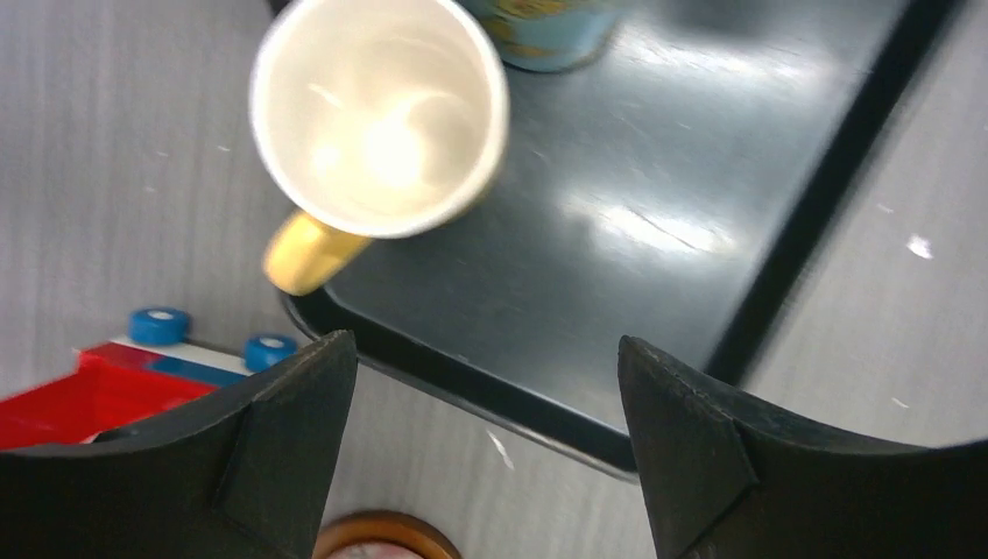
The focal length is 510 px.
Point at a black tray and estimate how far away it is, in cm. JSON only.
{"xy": [687, 150], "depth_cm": 25.2}
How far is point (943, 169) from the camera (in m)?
0.246
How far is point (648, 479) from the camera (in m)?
0.120
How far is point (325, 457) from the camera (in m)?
0.123
